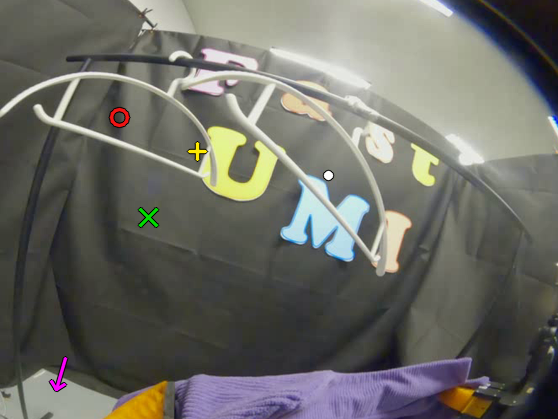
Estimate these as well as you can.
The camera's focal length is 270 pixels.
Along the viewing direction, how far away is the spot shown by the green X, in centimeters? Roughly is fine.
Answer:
I'd say 99 centimeters.
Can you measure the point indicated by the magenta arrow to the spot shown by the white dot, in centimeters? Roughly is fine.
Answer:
Somewhere around 177 centimeters.
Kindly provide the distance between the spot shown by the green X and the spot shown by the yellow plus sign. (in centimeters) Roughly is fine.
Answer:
Around 40 centimeters.
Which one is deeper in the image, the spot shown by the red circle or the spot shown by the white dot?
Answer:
The spot shown by the white dot is more distant.
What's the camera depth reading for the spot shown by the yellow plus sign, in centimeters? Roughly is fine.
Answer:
114 centimeters, roughly.
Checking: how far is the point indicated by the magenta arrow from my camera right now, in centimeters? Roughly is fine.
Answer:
Looks like 63 centimeters.
